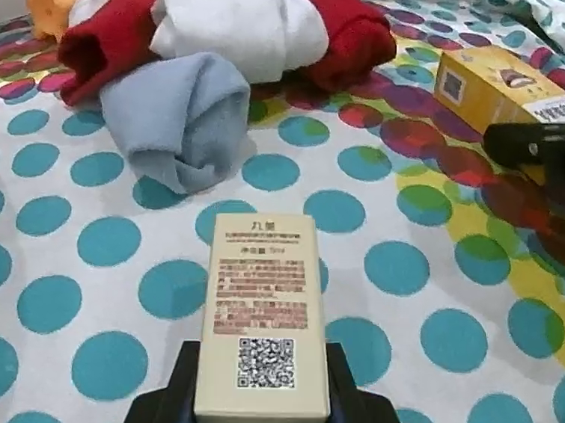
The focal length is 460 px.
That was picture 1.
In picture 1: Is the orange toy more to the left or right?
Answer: left
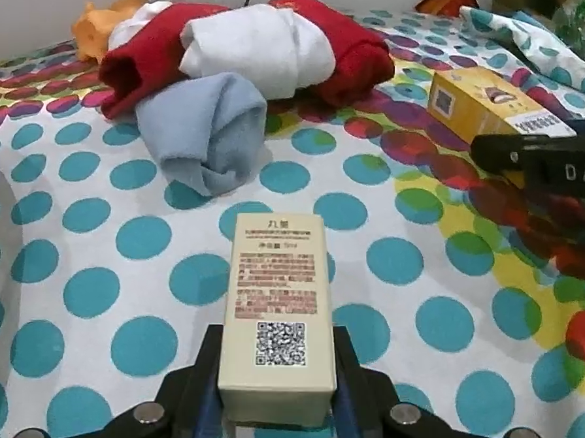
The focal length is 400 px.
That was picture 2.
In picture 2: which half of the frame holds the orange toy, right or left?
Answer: left
